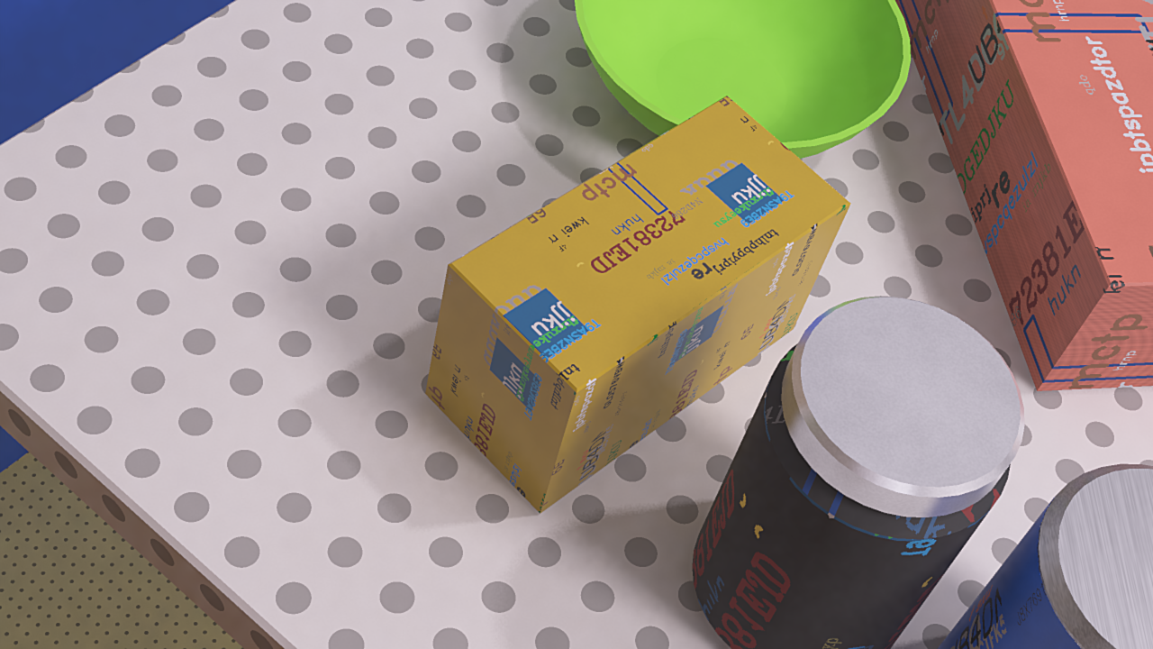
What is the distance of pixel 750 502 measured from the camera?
1.660 ft

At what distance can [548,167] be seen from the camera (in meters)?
0.668

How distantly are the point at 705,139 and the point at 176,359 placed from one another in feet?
0.645

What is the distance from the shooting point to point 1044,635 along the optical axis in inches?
18.51

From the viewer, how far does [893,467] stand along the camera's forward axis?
1.518 ft

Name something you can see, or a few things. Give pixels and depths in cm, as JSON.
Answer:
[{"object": "box", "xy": [629, 298], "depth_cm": 54.0}, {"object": "jar", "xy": [857, 479], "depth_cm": 46.3}]

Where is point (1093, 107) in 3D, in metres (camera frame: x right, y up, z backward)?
(0.193, 0.081, -0.642)

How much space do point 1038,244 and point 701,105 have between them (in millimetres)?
147

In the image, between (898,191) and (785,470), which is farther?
(898,191)

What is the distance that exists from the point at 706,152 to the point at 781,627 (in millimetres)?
163

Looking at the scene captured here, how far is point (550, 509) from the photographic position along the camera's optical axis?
578 millimetres

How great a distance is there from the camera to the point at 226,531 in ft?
1.814

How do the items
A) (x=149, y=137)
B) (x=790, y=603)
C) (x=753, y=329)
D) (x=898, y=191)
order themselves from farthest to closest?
1. (x=898, y=191)
2. (x=149, y=137)
3. (x=753, y=329)
4. (x=790, y=603)

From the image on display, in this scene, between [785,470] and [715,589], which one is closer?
[785,470]

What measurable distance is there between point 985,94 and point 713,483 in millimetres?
201

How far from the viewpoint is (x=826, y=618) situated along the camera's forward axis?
1.688 feet

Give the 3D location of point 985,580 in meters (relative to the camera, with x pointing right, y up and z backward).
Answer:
(0.141, -0.088, -0.590)

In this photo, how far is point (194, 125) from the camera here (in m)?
0.650
